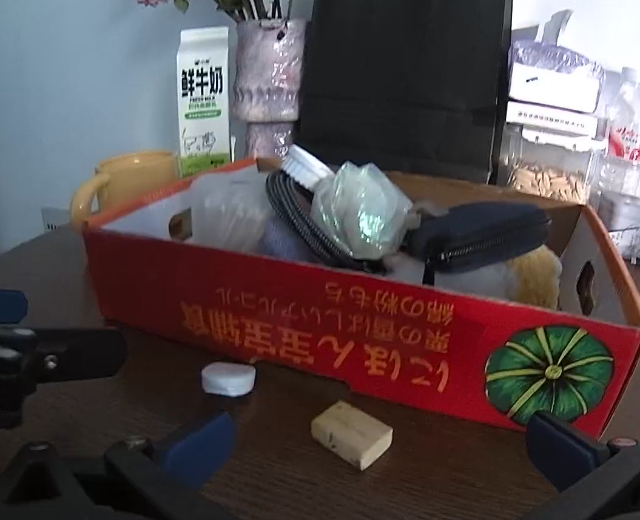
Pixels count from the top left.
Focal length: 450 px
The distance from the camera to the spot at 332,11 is 52.7 cm.
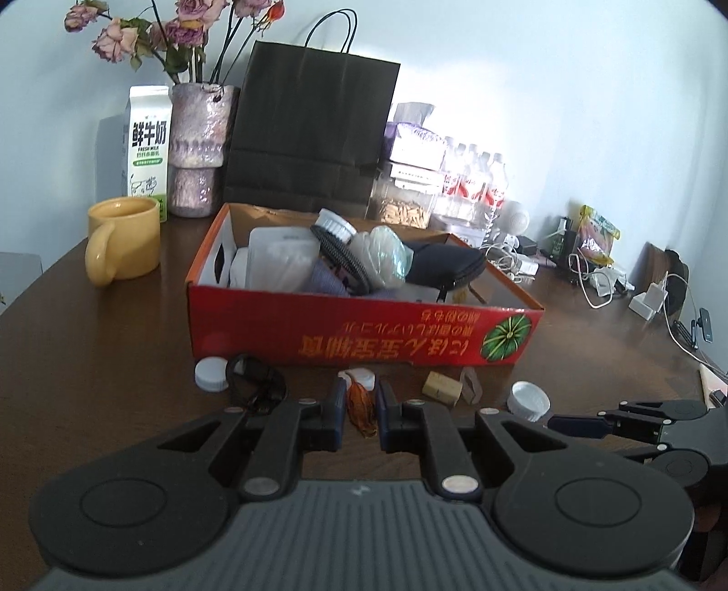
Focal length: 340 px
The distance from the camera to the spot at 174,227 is 49.4 cm.
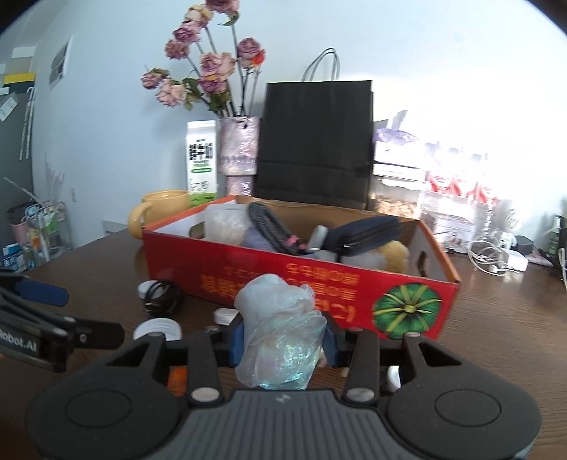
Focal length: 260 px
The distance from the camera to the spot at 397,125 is 45.4 cm.
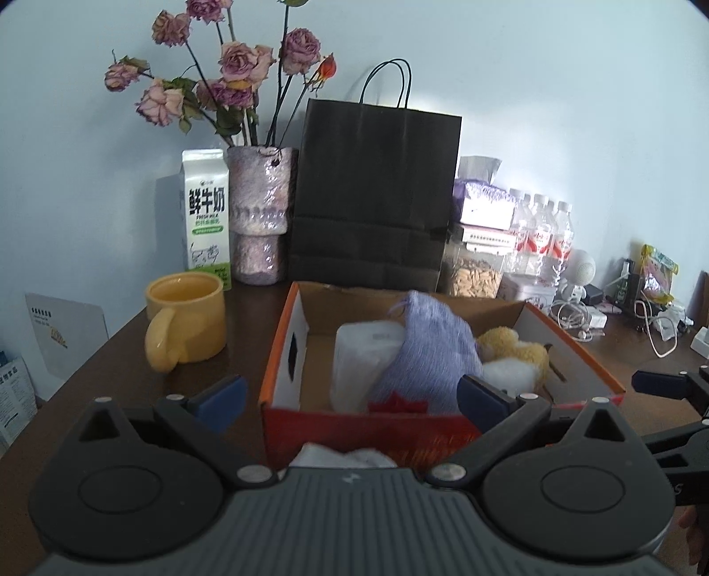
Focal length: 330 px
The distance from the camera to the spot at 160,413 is 7.8 cm.
